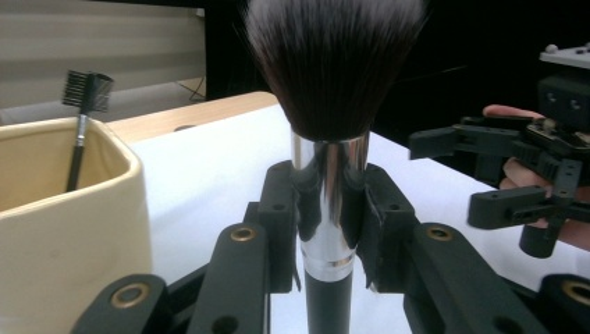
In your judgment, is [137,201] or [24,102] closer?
[137,201]

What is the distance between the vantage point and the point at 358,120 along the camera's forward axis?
74 mm

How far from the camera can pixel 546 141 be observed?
214 millimetres

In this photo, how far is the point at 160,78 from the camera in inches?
62.24

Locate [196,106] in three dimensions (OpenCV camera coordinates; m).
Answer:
(-0.177, -0.109, 0.540)

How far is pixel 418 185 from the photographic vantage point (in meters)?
0.421

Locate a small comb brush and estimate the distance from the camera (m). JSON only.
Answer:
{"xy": [85, 95], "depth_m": 0.189}

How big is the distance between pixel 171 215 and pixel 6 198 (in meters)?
0.122

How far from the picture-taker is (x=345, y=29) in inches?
2.42

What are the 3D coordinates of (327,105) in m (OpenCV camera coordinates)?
(0.007, -0.014, 0.071)

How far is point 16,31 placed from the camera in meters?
1.057

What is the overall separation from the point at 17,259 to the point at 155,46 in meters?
1.586

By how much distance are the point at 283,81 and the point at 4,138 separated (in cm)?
19.2

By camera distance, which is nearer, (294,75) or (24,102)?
(294,75)

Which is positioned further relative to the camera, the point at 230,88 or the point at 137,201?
the point at 230,88

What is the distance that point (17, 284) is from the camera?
0.144m

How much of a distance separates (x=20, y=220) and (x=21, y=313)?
0.064m

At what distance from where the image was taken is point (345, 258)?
9.3 centimetres
